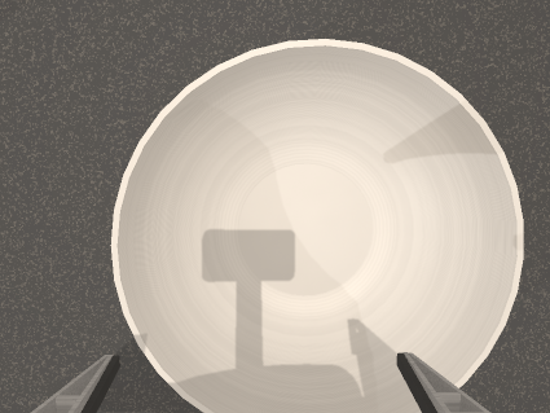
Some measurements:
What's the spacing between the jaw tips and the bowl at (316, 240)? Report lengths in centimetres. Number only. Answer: 10.9
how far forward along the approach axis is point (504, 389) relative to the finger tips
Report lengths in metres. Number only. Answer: 0.093
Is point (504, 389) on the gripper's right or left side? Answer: right
